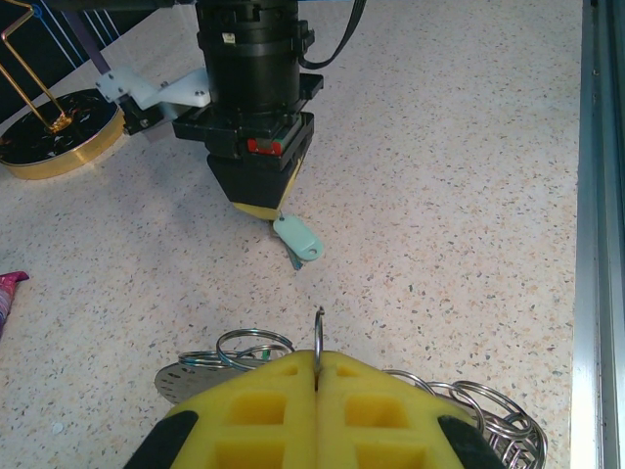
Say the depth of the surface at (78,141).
About 42.6 centimetres.
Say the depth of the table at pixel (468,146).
About 33.5 centimetres.
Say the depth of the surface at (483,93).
About 37.9 centimetres.
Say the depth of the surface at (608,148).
About 31.3 centimetres.
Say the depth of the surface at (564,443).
About 18.9 centimetres.
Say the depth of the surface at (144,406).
About 24.1 centimetres.
